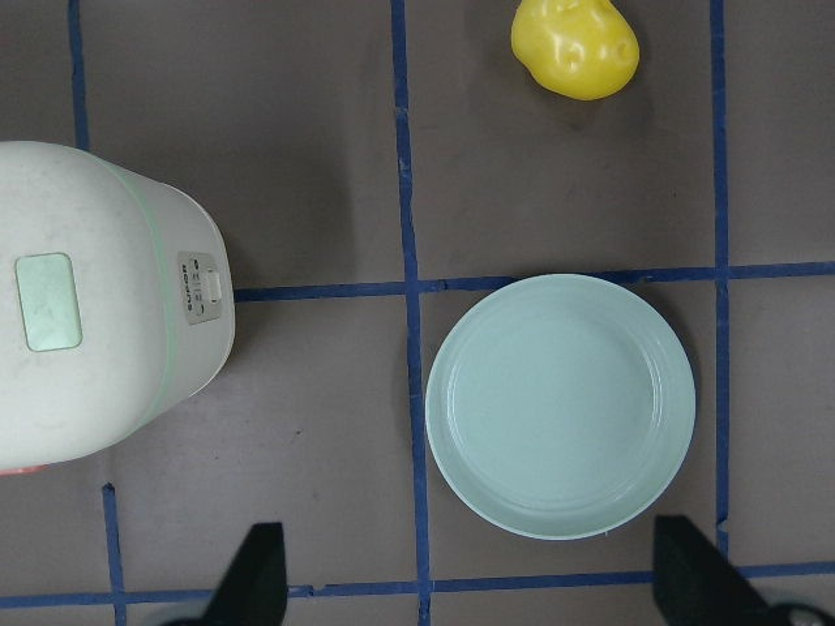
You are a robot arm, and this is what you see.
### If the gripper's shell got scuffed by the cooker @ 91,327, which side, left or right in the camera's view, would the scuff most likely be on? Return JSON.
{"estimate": "left"}

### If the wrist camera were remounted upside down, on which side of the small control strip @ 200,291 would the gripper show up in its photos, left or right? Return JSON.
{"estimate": "left"}

